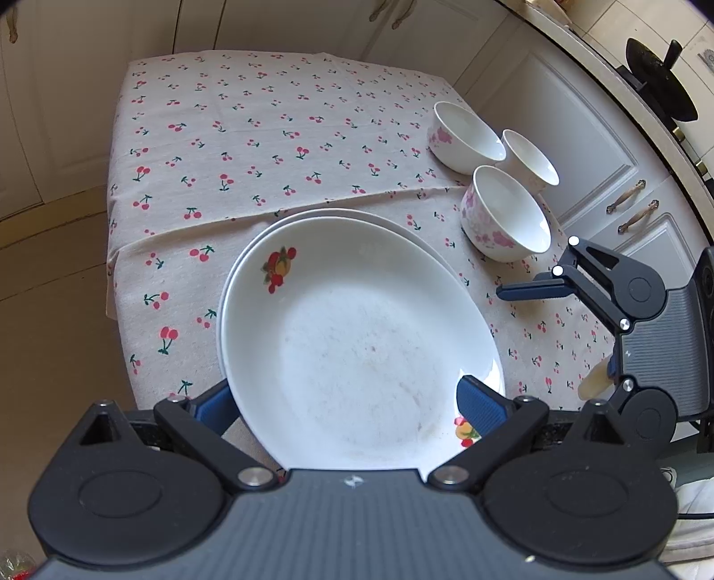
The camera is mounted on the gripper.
Which is more close to camera, point [541, 161] or point [570, 433]? -> point [570, 433]
What's the distance from my viewpoint to point [351, 107] (millimeters)? Leave out the unit. -> 359
what depth is the cherry-print tablecloth near [250, 133] at
[millimeters] Leave out the unit. -> 278
